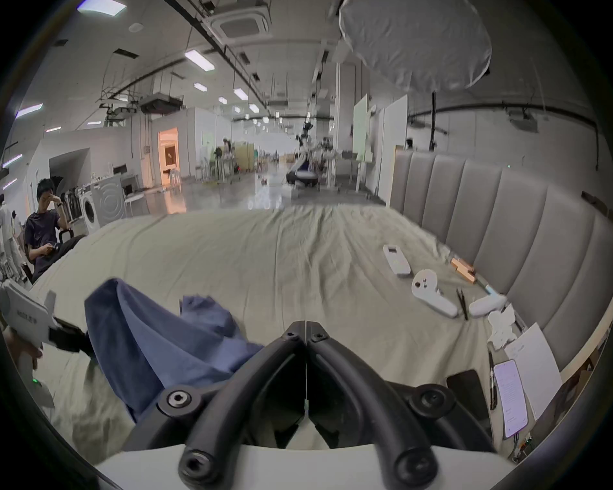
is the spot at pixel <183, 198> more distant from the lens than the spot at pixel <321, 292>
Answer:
Yes
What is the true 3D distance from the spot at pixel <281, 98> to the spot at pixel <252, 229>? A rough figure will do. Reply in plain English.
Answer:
Approximately 752 centimeters.
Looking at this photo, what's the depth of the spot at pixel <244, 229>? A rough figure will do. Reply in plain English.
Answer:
Around 68 centimeters.
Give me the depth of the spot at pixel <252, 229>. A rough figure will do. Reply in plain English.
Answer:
That's 67 centimeters.
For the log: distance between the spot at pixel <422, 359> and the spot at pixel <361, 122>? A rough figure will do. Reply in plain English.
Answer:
approx 427 centimeters
